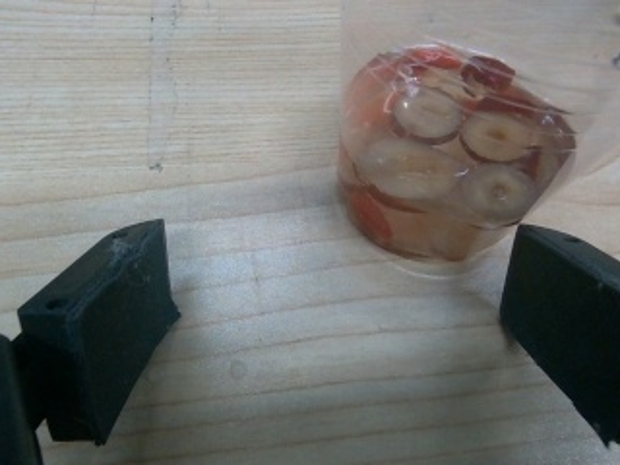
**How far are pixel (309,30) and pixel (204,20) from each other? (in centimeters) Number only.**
3.8

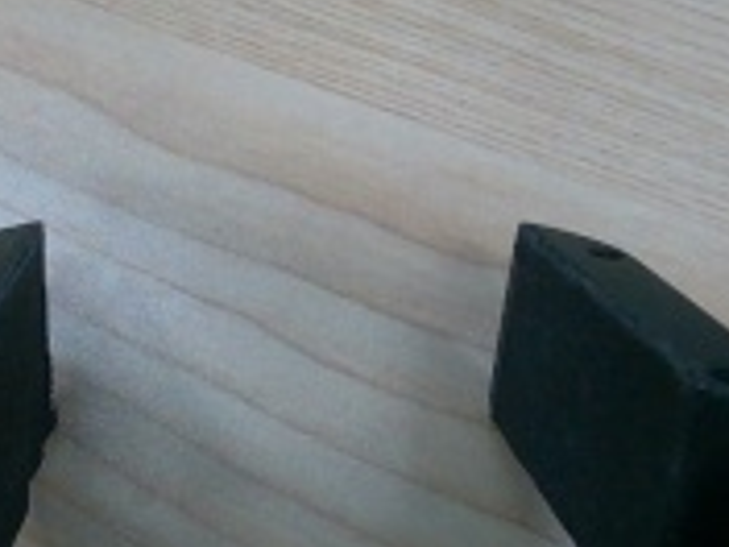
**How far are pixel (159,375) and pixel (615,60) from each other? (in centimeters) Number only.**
8.4

